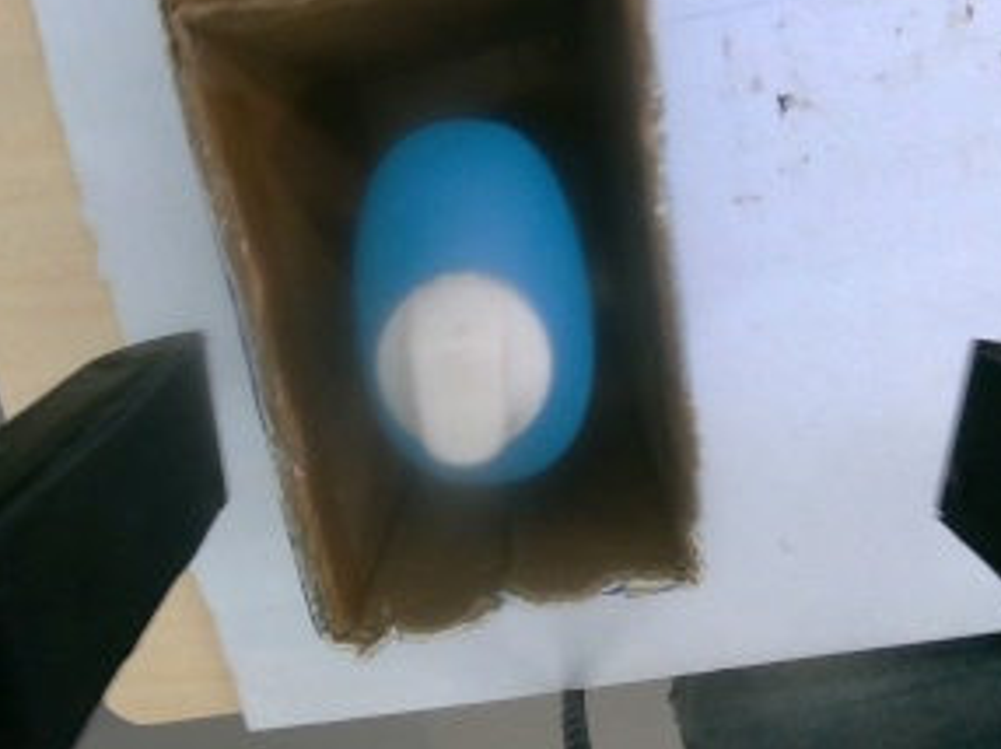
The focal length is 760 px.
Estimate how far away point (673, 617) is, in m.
0.363
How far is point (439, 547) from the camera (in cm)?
22.5
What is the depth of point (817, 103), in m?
0.311
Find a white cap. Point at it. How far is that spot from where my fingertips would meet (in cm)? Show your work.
Where the fingertips would meet: at (569, 387), depth ≈ 11.4 cm
White cap: at (463, 344), depth ≈ 13.4 cm
Forward = object depth - fingertip depth = 13.4 - 11.4 = 2.0 cm
Right of the fingertips ≈ -1.7 cm
Down from the fingertips ≈ -0.6 cm
Distance = sqrt(forward^2 + right^2 + down^2) = sqrt(2.0^2 + (-1.7)^2 + (-0.6)^2) = 2.7 cm
